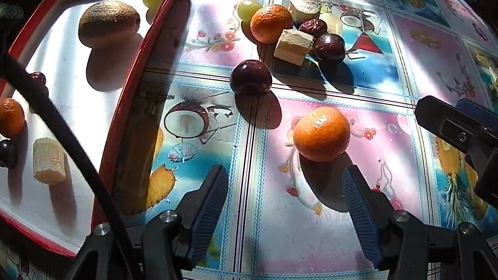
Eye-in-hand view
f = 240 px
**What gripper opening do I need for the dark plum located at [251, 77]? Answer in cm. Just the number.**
3.0

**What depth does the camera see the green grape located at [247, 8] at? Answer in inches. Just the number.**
8.3

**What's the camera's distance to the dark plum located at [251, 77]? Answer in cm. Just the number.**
16.6

